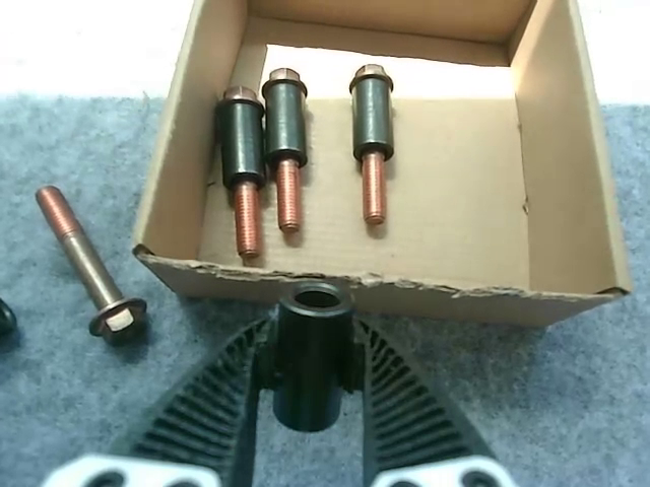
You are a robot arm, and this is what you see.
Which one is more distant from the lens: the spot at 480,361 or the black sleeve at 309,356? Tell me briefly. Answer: Probably the spot at 480,361.
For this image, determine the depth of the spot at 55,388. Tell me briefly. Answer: The depth is 0.166 m.
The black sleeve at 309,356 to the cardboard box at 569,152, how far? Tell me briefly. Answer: The distance is about 0.134 m.
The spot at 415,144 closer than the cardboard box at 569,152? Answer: No
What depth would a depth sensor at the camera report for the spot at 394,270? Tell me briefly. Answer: I'd say 0.193 m.
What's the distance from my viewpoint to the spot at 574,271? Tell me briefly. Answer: Maybe 0.166 m.
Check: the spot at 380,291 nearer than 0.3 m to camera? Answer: Yes
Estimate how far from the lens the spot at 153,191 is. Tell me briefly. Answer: Its depth is about 0.140 m.
